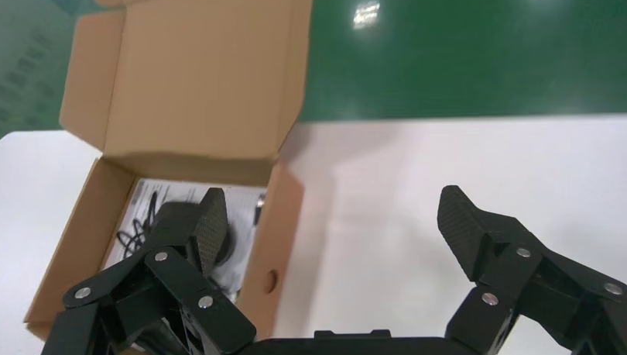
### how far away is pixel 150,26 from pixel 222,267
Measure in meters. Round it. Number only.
0.25

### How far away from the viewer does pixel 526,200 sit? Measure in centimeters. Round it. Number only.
21

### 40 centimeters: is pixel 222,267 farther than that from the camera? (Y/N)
N

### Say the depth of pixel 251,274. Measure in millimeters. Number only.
214

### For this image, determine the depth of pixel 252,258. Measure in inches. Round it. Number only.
8

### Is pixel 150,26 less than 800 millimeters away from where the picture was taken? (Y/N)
Y

